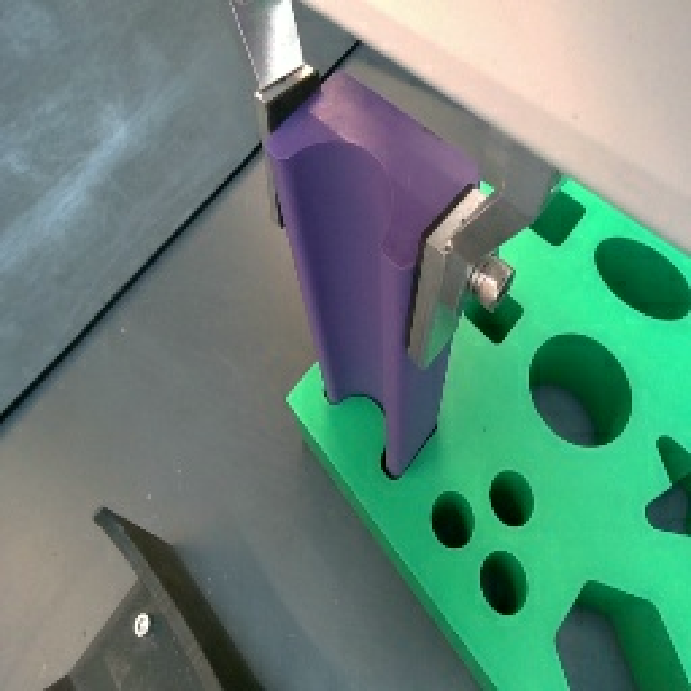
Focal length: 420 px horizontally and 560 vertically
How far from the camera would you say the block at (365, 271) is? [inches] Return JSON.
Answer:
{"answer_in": 6.4}
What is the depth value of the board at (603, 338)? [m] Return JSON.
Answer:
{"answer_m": 0.242}
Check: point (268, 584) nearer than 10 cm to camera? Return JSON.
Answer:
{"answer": false}
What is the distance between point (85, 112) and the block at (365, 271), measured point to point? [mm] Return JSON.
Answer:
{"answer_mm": 325}
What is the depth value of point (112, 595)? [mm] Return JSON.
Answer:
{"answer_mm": 274}
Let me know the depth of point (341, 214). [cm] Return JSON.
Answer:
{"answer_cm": 14.9}
